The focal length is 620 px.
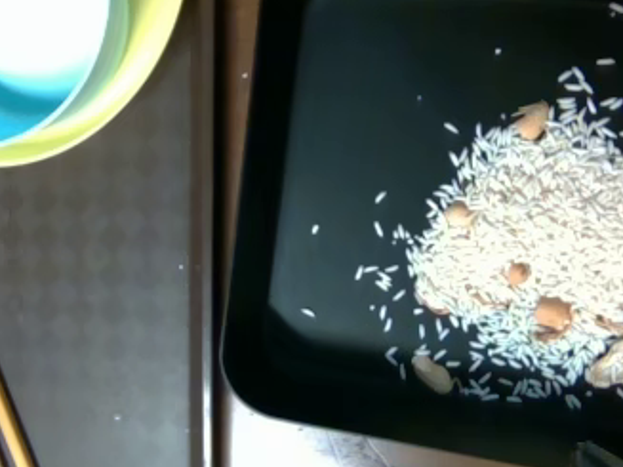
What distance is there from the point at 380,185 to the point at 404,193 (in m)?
0.011

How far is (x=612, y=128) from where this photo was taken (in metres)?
0.255

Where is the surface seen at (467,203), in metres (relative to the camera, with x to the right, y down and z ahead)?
(0.063, -0.012, 0.261)

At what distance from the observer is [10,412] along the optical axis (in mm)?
300

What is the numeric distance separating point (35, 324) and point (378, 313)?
16.8 centimetres

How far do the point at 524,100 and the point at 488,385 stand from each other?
0.120 m

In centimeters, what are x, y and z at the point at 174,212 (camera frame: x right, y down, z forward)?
(-6.3, -0.9, 28.1)

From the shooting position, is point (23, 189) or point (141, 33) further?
point (23, 189)

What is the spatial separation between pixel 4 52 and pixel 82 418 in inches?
7.06

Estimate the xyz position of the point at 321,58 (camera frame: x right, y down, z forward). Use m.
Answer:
(0.003, -0.073, 0.264)

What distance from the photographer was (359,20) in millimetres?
263

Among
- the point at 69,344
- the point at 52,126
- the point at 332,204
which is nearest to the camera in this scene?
the point at 52,126

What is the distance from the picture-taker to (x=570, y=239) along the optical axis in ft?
0.840

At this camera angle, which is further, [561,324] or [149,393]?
[149,393]

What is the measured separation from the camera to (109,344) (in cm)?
29.1

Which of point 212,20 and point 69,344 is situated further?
point 69,344

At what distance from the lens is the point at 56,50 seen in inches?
10.91

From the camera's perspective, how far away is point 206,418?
0.279 metres

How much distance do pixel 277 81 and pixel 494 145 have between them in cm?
9.3

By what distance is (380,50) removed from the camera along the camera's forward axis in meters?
0.263

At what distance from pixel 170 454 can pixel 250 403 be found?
7.9 cm

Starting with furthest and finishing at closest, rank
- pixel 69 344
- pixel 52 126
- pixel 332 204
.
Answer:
pixel 69 344 → pixel 332 204 → pixel 52 126

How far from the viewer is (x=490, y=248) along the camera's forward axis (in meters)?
0.258
